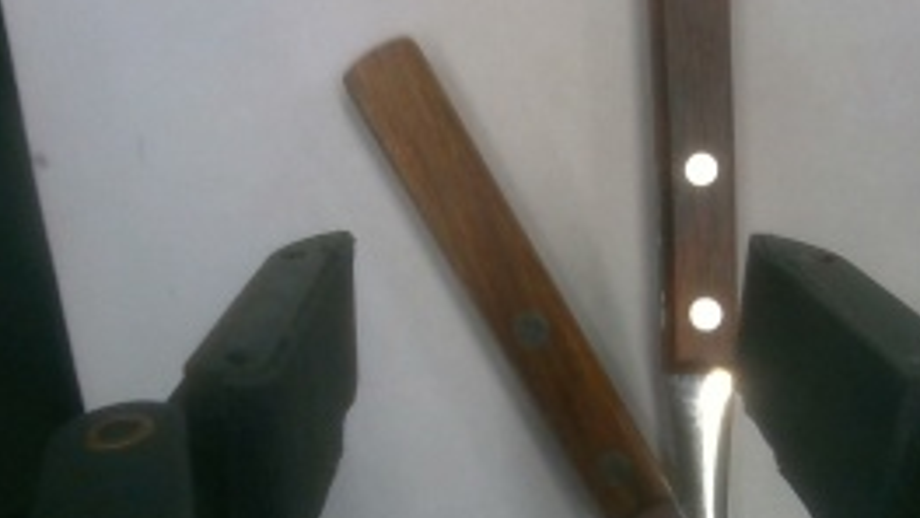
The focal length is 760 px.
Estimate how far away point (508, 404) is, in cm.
14.4
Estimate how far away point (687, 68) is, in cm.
14.5
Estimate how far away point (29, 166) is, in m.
0.155
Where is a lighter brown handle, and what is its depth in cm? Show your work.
Location: (393, 85)
Endpoints: (372, 50), (638, 511)
Size in the image = √((638 − 372)² + (511 − 50)²) = 532 px
Real size ≈ 9.7 cm
Depth = focal length × real size ÷ size in the image = 760 × 9.7 ÷ 532 = 13.9 cm
